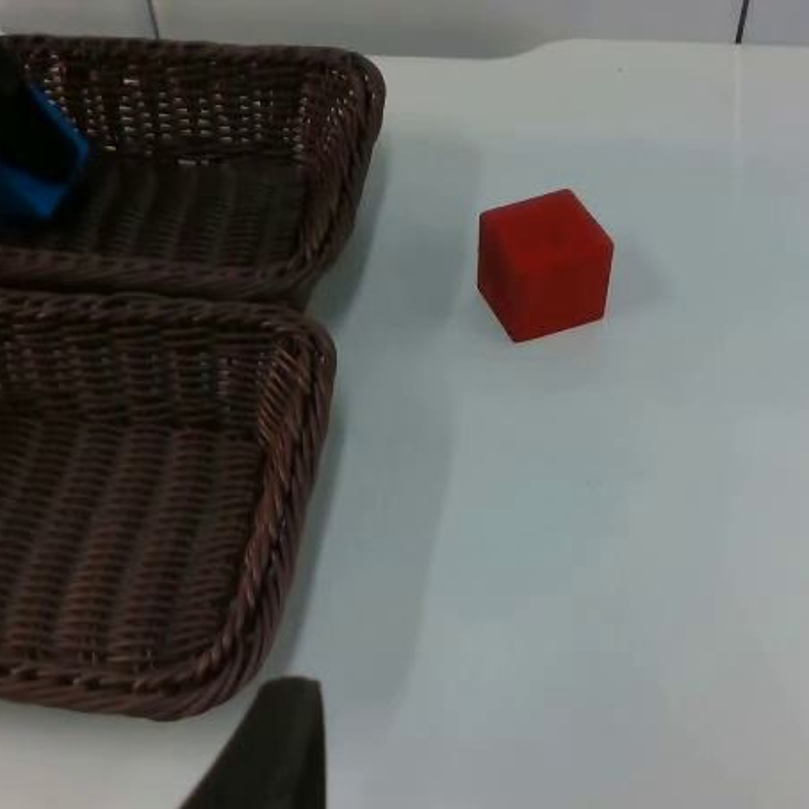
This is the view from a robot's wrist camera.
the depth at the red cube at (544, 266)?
Estimated at 50.9 cm.
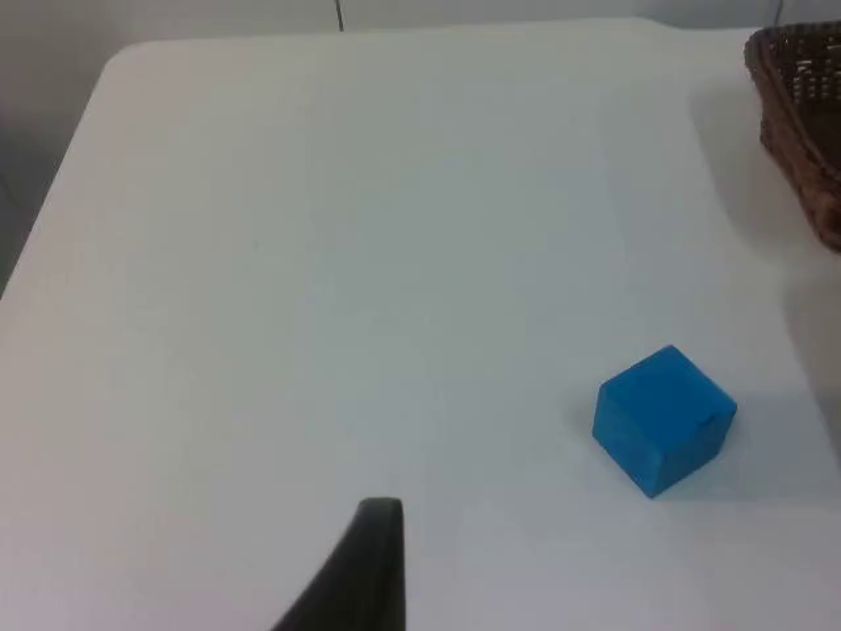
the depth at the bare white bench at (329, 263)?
Estimated at 55.4 cm.
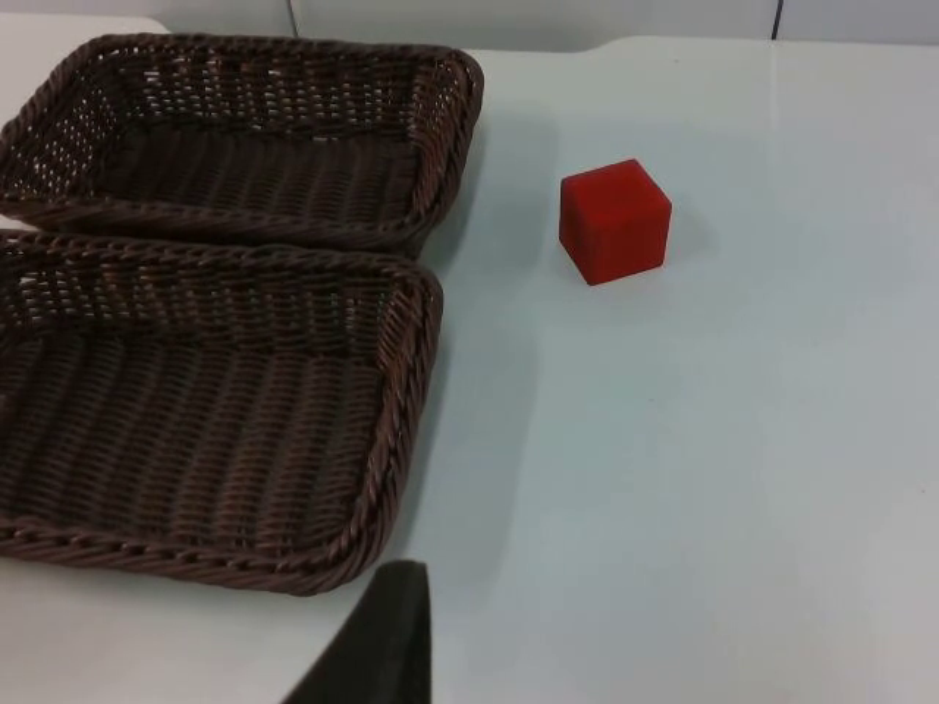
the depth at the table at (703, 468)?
Estimated at 45.1 cm.
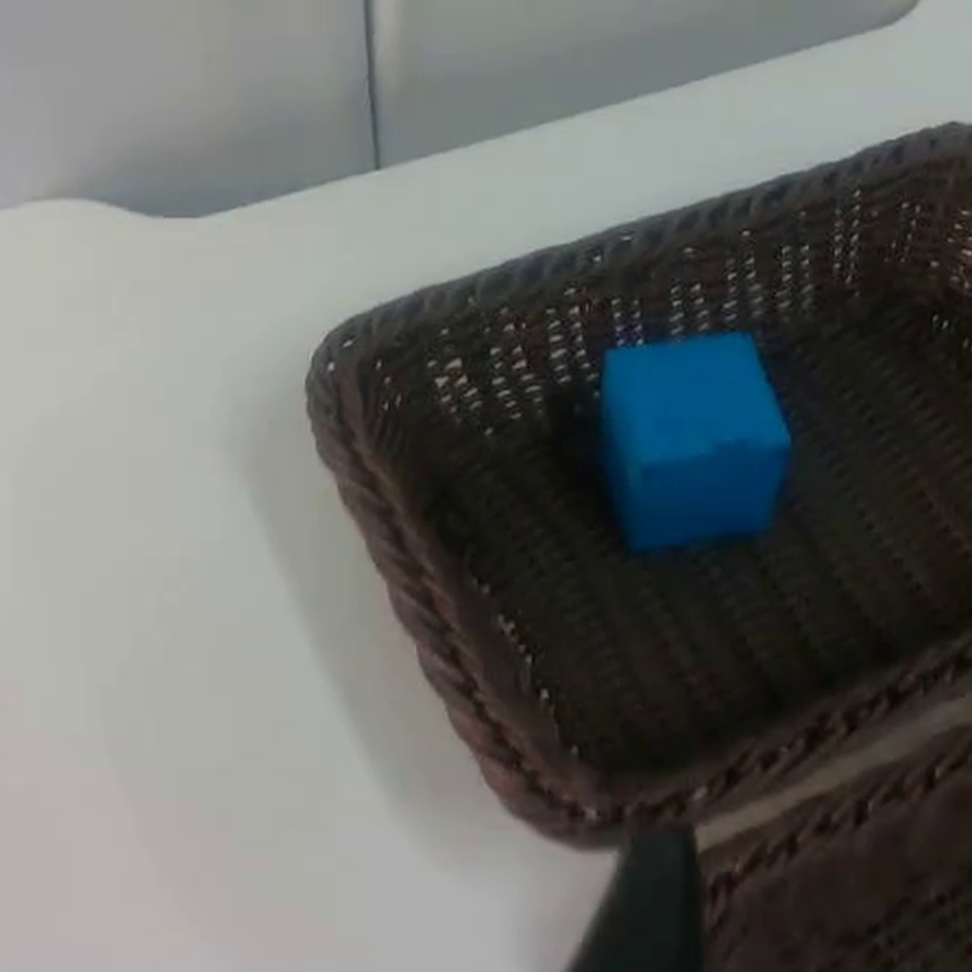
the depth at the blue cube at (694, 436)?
Estimated at 41.9 cm.
